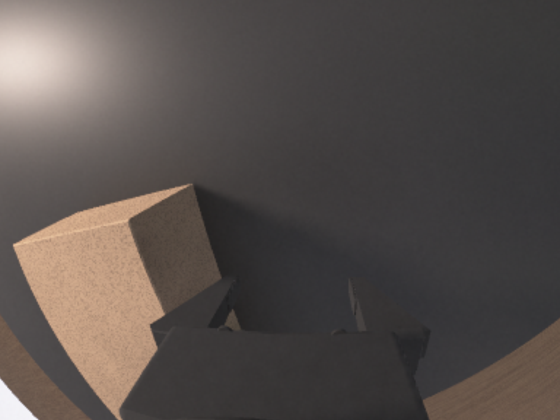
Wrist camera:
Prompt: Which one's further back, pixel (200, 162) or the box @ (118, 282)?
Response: pixel (200, 162)

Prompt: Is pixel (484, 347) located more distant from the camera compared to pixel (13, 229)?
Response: nope

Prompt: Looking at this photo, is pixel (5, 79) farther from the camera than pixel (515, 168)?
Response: yep

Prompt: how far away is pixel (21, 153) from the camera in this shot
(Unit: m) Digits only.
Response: 0.196

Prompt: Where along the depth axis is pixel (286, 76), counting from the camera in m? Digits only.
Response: 0.153

